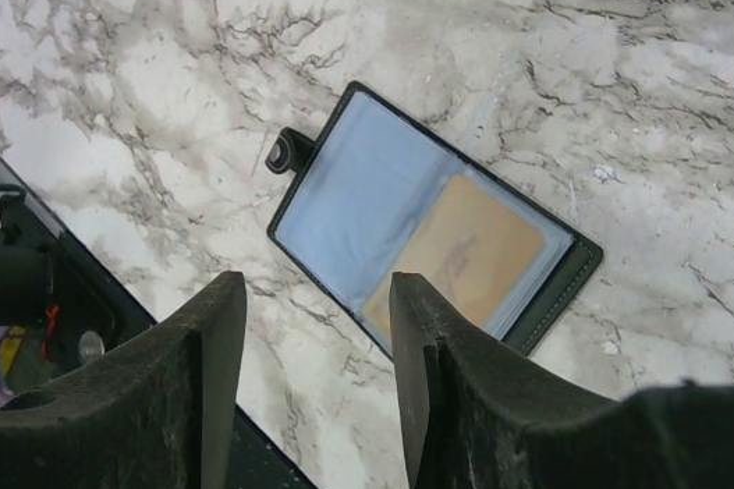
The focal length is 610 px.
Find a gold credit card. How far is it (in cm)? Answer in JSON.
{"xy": [471, 248], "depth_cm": 27.7}
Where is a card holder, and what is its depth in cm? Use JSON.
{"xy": [340, 268], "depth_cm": 31.8}
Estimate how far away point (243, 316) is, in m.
0.145
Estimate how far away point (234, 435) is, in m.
0.364
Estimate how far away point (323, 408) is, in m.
0.328
